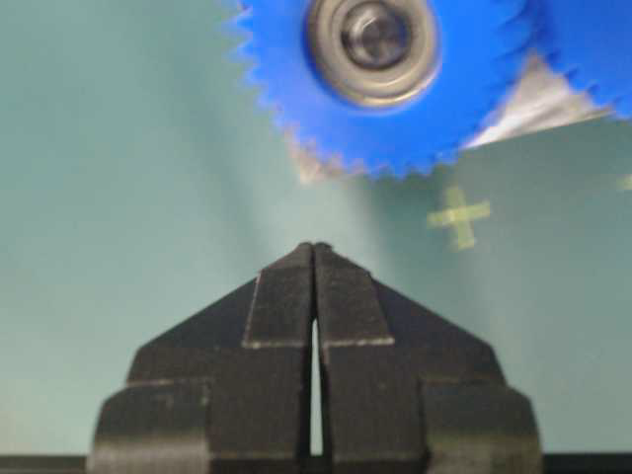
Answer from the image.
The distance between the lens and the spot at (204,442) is 7.8 cm.
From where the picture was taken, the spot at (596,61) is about 13.3 cm away.
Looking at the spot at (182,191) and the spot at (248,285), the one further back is the spot at (182,191).
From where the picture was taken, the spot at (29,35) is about 21.9 cm away.
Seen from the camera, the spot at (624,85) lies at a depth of 13.4 cm.
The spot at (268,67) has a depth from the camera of 13.7 cm.
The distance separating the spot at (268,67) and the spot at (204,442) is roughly 8.6 cm.
